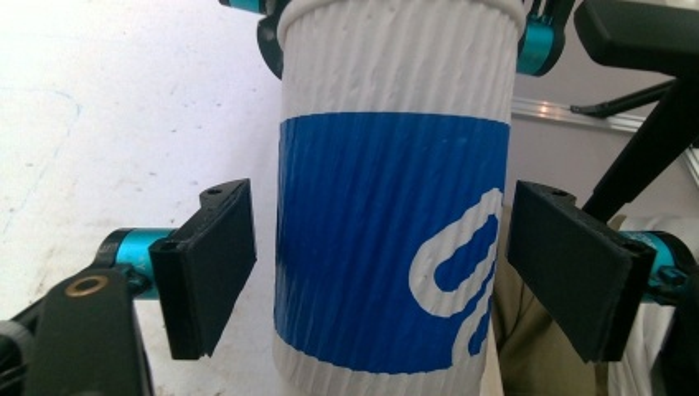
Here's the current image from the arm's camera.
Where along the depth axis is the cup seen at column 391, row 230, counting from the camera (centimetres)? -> Roughly 7.0 cm.
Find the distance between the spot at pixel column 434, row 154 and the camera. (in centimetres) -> Roughly 8.1 cm.
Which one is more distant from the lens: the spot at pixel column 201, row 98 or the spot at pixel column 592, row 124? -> The spot at pixel column 592, row 124.
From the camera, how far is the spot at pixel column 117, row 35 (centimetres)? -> Roughly 34.1 cm.
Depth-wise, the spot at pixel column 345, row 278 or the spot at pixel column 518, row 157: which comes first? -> The spot at pixel column 345, row 278.
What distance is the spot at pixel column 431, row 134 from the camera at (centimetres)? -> Roughly 8.1 cm.
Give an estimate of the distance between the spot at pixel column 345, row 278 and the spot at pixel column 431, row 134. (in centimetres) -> Roughly 3.9 cm.
